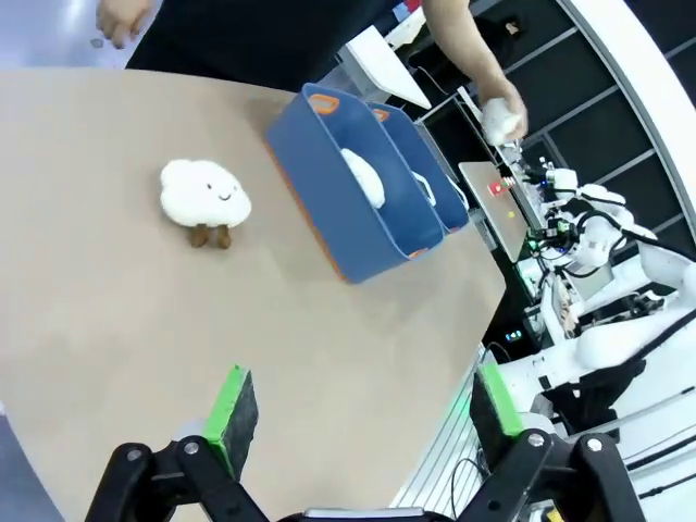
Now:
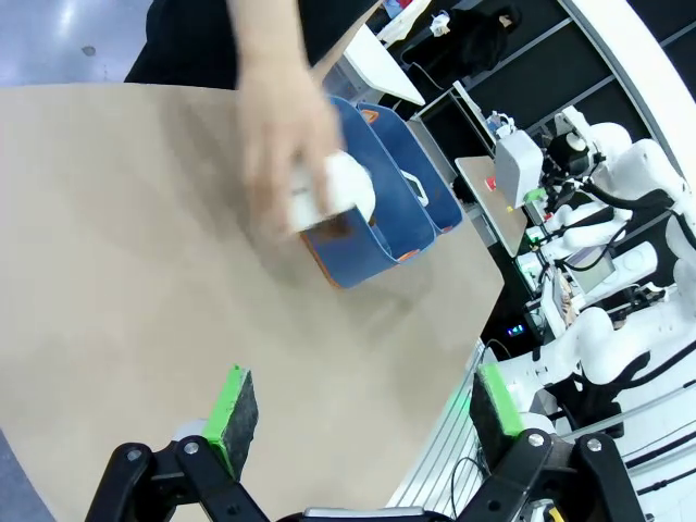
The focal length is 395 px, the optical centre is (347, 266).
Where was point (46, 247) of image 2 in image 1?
[57, 231]
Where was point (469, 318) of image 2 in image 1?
[471, 319]
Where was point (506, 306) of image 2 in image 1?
[504, 312]
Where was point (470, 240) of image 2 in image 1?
[474, 244]
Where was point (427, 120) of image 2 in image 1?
[431, 125]
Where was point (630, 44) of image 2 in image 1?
[635, 54]
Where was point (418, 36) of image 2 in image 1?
[424, 41]
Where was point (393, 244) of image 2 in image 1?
[402, 242]
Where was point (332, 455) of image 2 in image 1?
[339, 451]
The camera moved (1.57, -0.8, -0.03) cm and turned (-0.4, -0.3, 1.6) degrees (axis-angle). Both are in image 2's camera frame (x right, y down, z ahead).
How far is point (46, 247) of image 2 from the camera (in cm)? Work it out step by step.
In image 1: (57, 231)
Lens distortion: too large to triangulate
Depth ~ 26.0 cm
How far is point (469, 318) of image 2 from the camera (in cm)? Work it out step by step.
In image 1: (471, 319)
Lens distortion: small
Corrected for the turn = (471, 319) rotated by (0.4, 0.3, -1.6) degrees = (475, 313)
Parallax in x = 475 - 469 = 6 px, too small to triangulate
Depth ~ 81.0 cm
